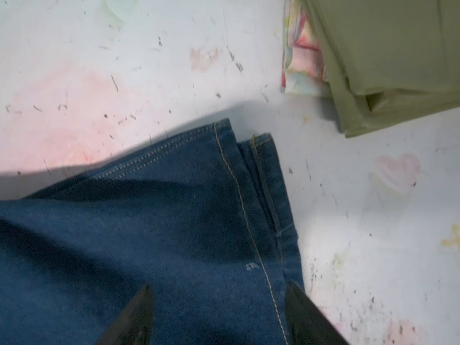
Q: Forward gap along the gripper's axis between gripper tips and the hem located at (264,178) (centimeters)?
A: 9.2 cm
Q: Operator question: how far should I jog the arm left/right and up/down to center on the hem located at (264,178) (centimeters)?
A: 4.3 cm right, 0.5 cm up
